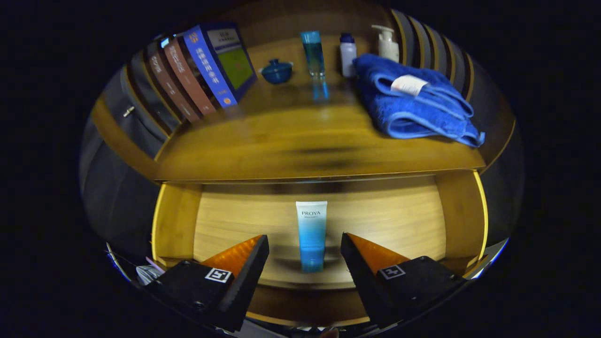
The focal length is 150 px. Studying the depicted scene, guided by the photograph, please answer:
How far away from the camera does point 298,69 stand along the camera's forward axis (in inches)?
11.76

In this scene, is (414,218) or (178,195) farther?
(178,195)

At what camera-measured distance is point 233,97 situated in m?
0.235

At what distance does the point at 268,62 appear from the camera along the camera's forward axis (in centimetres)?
27.8

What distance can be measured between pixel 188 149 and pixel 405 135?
0.309 metres

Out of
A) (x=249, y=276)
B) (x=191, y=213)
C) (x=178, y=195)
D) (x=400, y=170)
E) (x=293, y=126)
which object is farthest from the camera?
(x=191, y=213)

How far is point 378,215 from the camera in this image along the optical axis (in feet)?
0.647

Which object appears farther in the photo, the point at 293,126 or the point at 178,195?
the point at 178,195

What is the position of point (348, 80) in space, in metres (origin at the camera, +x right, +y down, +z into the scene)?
(0.088, -0.218, 0.241)

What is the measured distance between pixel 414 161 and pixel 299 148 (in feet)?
0.402

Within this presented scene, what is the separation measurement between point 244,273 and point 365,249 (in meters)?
0.089

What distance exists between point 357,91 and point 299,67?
202 mm

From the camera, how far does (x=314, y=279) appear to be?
6.68 inches

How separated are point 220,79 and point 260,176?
0.228 meters

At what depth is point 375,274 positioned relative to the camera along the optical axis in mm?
63

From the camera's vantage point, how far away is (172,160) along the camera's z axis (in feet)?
0.633

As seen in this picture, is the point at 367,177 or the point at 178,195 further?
the point at 178,195

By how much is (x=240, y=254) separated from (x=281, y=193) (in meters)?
0.154

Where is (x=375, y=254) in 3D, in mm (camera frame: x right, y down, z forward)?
(52, 66, 89)

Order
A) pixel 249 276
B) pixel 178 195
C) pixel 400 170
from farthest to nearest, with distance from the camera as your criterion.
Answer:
pixel 178 195 → pixel 400 170 → pixel 249 276

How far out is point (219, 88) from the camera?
0.687 ft

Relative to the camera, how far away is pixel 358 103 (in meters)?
0.190

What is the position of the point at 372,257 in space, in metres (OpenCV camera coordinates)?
(0.047, 0.066, 0.084)
